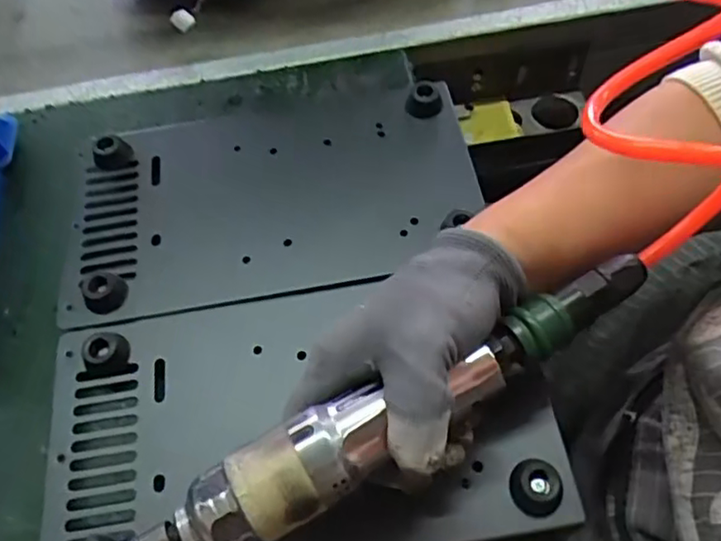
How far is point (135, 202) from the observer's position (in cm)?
41.8

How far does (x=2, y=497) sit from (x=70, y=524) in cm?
5.3

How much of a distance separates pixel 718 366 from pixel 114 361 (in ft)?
0.99

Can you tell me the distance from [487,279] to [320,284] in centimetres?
12.5

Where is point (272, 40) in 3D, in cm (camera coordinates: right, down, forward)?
(-7.2, -18.8, 51.4)

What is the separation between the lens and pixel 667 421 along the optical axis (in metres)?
0.33

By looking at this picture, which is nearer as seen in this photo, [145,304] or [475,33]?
[145,304]

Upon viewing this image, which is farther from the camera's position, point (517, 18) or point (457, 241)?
point (517, 18)

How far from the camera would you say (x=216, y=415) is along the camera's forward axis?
344mm

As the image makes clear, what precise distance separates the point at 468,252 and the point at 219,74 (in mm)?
296

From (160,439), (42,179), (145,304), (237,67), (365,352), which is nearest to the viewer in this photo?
(365,352)

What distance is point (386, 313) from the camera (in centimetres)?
27.3

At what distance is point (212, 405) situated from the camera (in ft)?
1.14

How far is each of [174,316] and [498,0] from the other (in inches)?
16.04

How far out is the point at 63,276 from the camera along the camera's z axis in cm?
39.3

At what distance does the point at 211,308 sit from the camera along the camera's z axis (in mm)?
371

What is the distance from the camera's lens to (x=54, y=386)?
1.167ft

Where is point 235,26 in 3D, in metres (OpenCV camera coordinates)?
(-0.104, -0.201, 0.519)

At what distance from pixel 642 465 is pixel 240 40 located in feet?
1.40

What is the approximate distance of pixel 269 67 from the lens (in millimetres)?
489

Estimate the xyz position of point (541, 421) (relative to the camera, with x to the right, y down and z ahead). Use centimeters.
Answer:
(9.4, 7.8, 32.6)

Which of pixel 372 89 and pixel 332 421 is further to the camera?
pixel 372 89

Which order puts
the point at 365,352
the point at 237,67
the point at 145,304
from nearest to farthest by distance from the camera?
the point at 365,352, the point at 145,304, the point at 237,67
